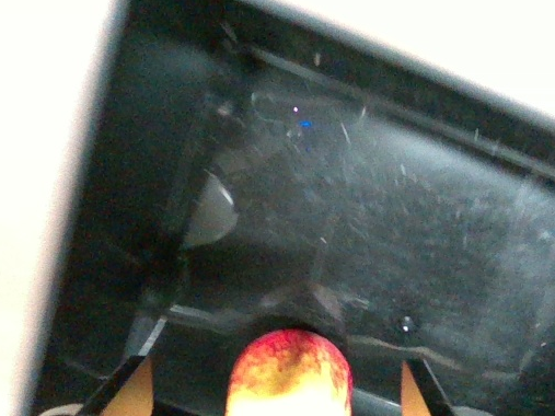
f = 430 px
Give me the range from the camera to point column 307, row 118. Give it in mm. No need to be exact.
approximately 223 mm
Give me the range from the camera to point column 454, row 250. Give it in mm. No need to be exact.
approximately 231 mm
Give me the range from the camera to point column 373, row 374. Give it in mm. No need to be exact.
approximately 254 mm
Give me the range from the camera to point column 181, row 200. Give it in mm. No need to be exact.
approximately 241 mm
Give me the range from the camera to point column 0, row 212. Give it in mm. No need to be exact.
approximately 257 mm
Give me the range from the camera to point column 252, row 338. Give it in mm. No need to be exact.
approximately 257 mm
